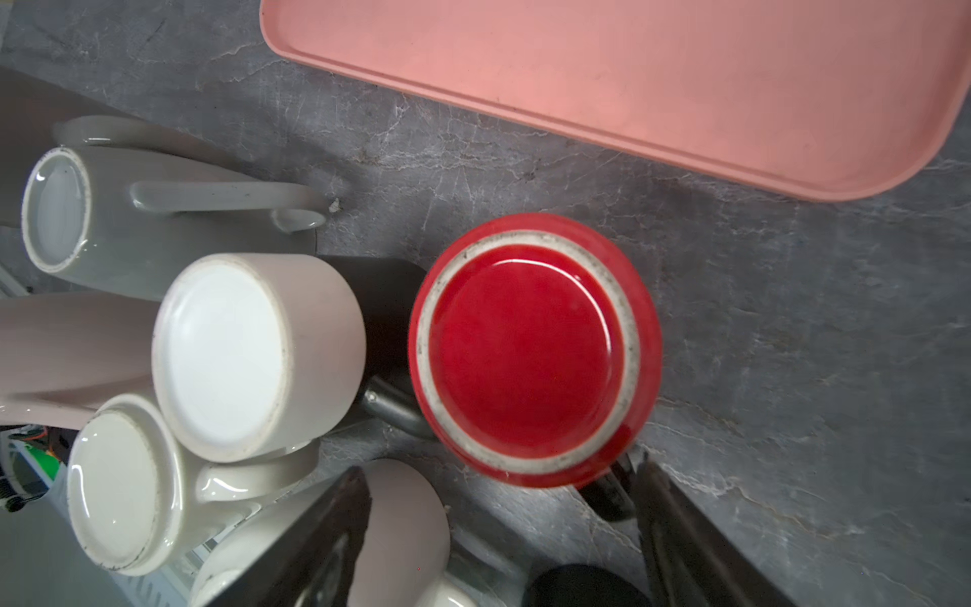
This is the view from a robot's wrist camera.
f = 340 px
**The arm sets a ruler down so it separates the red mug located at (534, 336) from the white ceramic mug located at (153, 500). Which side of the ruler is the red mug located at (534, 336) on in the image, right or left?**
Right.

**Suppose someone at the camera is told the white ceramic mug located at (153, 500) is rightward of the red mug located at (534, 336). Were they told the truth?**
No.

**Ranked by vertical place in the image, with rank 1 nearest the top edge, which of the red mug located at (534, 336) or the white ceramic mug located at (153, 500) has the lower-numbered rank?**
The red mug.

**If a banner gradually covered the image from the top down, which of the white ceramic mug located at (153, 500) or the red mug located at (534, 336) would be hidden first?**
The red mug.

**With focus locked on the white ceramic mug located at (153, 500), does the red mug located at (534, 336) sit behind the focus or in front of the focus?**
In front of the focus.

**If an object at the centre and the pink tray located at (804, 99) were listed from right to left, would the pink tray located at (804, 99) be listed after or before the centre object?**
Before.

